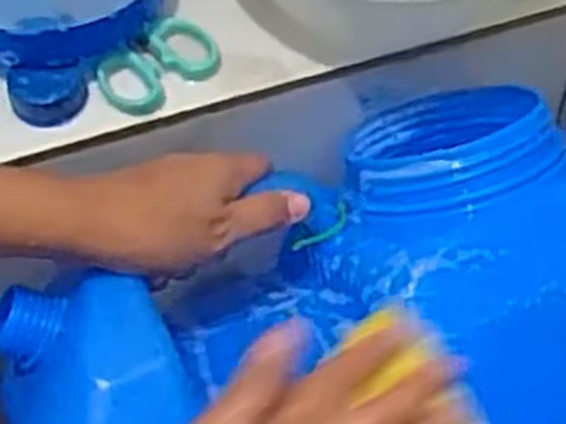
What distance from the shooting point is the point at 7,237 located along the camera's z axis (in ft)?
1.417

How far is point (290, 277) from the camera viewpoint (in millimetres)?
548

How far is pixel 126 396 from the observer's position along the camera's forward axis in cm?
44.7

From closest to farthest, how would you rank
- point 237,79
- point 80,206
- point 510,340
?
1. point 80,206
2. point 510,340
3. point 237,79

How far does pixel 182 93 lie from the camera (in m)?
0.543

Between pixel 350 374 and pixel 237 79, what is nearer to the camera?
pixel 350 374

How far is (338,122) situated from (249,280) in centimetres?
10.7

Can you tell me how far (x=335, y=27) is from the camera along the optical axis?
0.561 m

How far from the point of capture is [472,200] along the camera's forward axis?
0.498 m

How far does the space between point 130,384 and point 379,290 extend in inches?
4.97

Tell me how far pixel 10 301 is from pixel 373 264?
6.84 inches

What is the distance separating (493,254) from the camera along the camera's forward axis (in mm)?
487

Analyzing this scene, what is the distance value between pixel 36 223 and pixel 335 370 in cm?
14.5

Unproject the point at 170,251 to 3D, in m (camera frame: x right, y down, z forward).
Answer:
(-0.051, 0.018, 0.465)

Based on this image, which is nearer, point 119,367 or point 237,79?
point 119,367

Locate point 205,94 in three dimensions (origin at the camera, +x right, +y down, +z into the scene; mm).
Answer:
(-42, -63, 544)

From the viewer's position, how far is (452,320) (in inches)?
18.98

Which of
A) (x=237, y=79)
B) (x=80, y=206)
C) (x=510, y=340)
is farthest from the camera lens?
(x=237, y=79)

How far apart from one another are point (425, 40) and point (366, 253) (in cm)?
13.8

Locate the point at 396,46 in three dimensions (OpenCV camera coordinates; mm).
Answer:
(64, -93, 564)

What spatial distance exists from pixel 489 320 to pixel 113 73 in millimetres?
239

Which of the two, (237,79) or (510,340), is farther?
(237,79)

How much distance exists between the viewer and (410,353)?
0.461m
